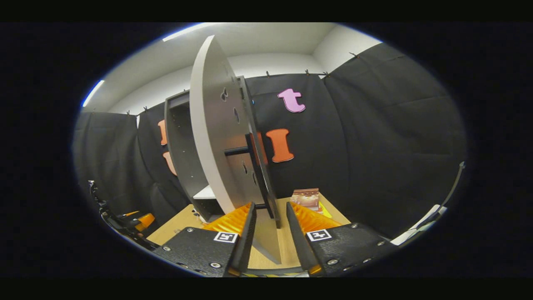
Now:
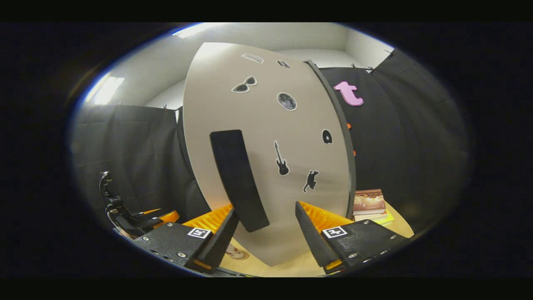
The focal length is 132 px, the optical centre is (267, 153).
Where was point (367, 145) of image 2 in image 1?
[304, 147]
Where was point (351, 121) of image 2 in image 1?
[288, 127]
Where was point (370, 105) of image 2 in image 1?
[311, 111]
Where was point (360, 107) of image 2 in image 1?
[300, 113]
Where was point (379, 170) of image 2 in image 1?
[318, 169]
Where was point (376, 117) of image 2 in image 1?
[316, 122]
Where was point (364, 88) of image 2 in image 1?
[309, 95]
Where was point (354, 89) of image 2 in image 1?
[298, 96]
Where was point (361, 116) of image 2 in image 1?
[300, 121]
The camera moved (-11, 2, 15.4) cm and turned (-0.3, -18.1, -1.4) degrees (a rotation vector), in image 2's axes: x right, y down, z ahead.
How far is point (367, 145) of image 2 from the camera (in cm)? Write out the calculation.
In image 1: (304, 147)
Lens distortion: too large to triangulate
Estimated depth ≈ 81.8 cm
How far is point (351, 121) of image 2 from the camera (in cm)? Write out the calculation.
In image 1: (288, 127)
Lens distortion: too large to triangulate
Estimated depth ≈ 85.7 cm
